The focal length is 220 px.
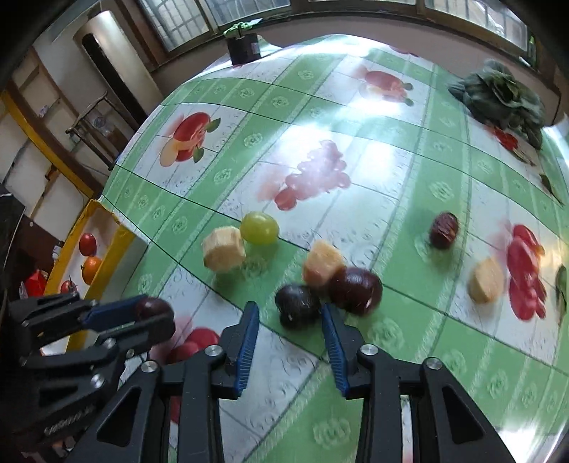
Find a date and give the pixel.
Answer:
(443,230)

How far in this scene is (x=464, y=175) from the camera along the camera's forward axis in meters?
0.145

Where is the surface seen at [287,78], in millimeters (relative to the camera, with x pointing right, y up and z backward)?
(2, 244, -236)

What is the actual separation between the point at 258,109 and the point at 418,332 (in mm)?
287

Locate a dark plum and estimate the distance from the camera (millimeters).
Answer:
(297, 310), 116 millimeters

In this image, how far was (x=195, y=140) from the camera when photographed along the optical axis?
9.43 inches

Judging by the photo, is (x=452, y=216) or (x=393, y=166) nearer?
(x=452, y=216)

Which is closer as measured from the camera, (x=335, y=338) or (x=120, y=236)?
(x=335, y=338)

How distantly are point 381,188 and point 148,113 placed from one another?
6.350 feet

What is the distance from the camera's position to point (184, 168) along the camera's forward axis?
23.7cm

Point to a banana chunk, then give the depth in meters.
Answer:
(322, 267), 0.121 meters

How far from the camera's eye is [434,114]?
0.190 meters

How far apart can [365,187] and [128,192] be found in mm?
308

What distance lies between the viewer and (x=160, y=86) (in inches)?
47.85

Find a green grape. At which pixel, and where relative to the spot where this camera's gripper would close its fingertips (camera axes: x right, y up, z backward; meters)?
(259, 228), offset (-0.020, 0.053, -0.019)

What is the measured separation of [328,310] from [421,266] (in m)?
0.074

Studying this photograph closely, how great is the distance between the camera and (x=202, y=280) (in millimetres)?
165

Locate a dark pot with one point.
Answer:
(244, 48)

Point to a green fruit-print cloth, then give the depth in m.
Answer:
(409,178), 0.158 m

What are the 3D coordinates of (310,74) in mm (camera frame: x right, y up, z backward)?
(34, 251, -234)

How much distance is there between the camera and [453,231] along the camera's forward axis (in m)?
0.114

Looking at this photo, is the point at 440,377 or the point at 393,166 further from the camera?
the point at 393,166

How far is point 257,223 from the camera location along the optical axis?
0.148m
